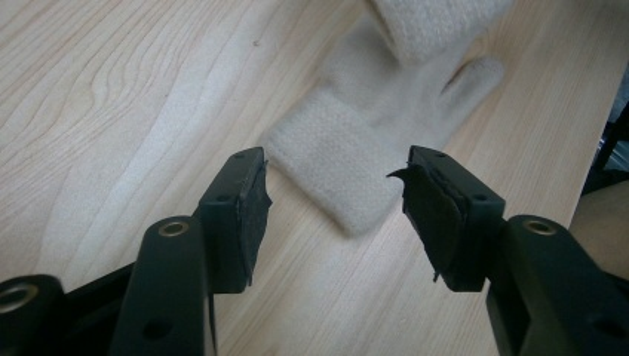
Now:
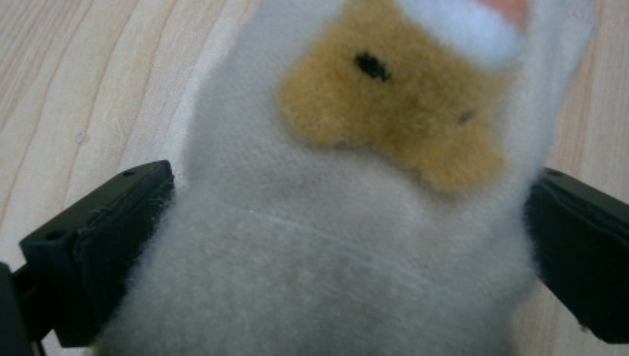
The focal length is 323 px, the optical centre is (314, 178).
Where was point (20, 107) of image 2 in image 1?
[228, 17]
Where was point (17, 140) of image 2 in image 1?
[224, 32]
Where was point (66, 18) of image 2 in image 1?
out of view
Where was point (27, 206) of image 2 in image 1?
[224, 64]
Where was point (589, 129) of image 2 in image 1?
[487, 126]
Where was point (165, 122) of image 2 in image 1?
[298, 50]
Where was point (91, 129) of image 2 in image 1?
[261, 40]
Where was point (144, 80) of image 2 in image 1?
[291, 27]
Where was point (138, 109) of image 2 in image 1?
[286, 39]
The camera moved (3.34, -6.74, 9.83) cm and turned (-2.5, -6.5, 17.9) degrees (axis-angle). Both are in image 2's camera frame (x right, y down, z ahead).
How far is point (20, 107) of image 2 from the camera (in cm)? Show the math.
Match in image 1: (228, 17)
Lens distortion: small
With the camera's turn undone = (228, 17) rotated by (2.5, 6.5, -17.9) degrees = (218, 33)
Parallax in x = 218 - 20 = 198 px
Pixels from centre = 218 - 314 = -96 px
Depth = (focal length · move right - pixels from centre · move ahead) / parallax = (323 · 3.34 - (-96) · 9.83) / 198 = (1078.82 - (-943.68)) / 198 = 2022.5 / 198 = 10.2 cm
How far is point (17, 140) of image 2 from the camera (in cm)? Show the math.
Match in image 1: (224, 32)
Lens distortion: small
With the camera's turn undone = (224, 32) rotated by (2.5, 6.5, -17.9) degrees = (219, 49)
Parallax in x = 219 - 17 = 202 px
Pixels from centre = 219 - 314 = -95 px
Depth = (focal length · move right - pixels from centre · move ahead) / parallax = (323 · 3.34 - (-95) · 9.83) / 202 = (1078.82 - (-933.85)) / 202 = 2012.67 / 202 = 10.0 cm
